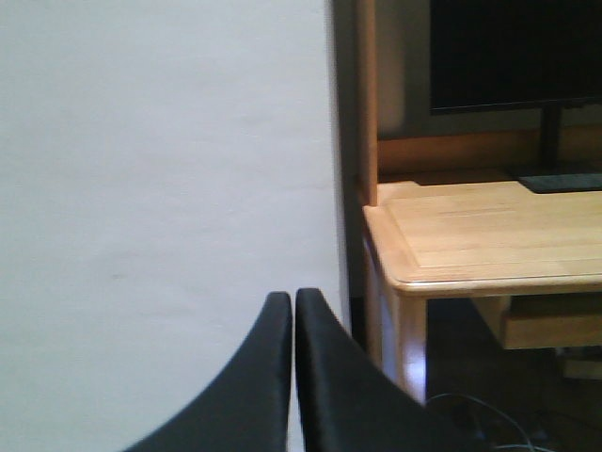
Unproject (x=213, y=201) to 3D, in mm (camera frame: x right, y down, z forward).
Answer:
(-148, -8, 885)

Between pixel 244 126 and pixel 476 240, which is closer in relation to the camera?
pixel 476 240

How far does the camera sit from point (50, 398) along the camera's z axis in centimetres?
106.9

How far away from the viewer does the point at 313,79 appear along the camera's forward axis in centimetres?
80.5

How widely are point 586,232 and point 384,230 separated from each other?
0.292m

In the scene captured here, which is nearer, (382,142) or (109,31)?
(109,31)

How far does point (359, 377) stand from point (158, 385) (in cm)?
107.3

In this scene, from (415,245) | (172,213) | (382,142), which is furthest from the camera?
(382,142)

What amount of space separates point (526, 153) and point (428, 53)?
1.121 feet

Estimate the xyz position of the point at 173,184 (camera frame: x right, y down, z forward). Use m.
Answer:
(-0.222, -0.041, 0.876)

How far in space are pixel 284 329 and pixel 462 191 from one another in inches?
35.31

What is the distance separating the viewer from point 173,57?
79.9 cm

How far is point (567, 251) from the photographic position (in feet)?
2.111

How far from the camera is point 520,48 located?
33.35 inches

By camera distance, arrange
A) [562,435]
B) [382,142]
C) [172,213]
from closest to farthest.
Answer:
1. [172,213]
2. [382,142]
3. [562,435]

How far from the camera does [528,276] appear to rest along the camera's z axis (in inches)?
23.20

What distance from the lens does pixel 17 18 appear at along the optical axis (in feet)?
1.963

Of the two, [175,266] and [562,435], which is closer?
[175,266]

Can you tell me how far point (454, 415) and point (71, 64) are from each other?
4.272 feet

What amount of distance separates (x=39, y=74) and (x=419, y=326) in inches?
29.30

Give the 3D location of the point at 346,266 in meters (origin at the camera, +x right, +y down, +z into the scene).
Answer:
(0.107, 0.119, 0.910)

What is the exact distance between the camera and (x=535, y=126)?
106.2 centimetres

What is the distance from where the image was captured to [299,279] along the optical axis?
934mm
